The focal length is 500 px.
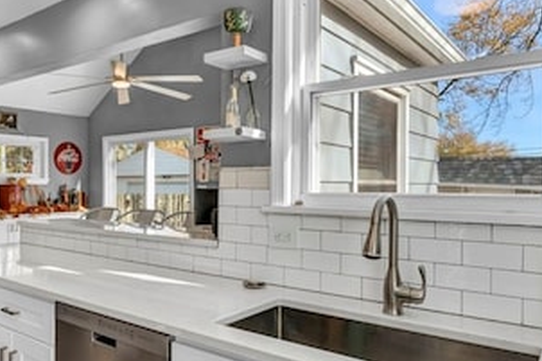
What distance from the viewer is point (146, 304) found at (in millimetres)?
1634

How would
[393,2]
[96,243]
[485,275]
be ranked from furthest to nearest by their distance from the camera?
[96,243], [393,2], [485,275]

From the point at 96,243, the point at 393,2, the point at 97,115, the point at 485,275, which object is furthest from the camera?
the point at 97,115

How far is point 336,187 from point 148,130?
6.07ft

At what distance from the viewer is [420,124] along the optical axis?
6.13ft

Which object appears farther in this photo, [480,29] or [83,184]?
[83,184]

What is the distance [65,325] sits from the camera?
169 cm

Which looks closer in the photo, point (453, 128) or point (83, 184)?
point (453, 128)

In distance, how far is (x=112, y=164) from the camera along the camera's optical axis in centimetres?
371

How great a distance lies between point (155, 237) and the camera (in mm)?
2374

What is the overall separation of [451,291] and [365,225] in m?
0.34

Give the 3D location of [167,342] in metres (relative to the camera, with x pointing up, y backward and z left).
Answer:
(-0.48, -1.43, 0.31)

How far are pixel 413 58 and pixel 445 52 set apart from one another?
0.34ft

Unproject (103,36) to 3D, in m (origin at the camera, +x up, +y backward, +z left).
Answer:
(0.78, -2.62, 0.93)

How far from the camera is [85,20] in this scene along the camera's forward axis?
272 centimetres

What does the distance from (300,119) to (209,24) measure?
27.5 inches

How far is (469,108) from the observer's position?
177 centimetres

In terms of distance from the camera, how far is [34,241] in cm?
296

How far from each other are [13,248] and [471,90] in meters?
2.71

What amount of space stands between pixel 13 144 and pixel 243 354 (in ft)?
13.7

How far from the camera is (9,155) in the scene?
4.51 metres

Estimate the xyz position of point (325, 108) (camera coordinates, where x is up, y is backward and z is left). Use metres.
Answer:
(0.28, -2.05, -0.20)

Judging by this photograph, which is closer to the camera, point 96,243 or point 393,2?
point 393,2
